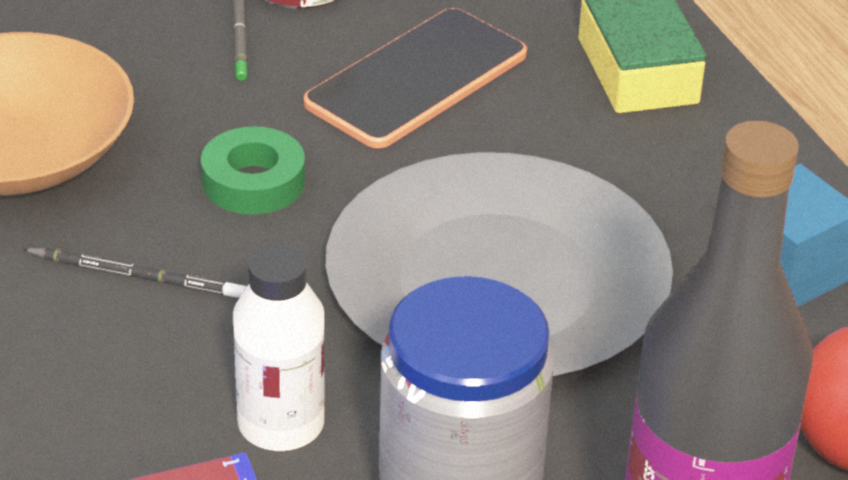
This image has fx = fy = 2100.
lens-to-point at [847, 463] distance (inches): 43.9
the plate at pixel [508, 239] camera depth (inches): 50.4
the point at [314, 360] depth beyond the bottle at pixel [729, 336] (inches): 8.1
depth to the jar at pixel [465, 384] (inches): 39.3
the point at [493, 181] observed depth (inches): 51.6
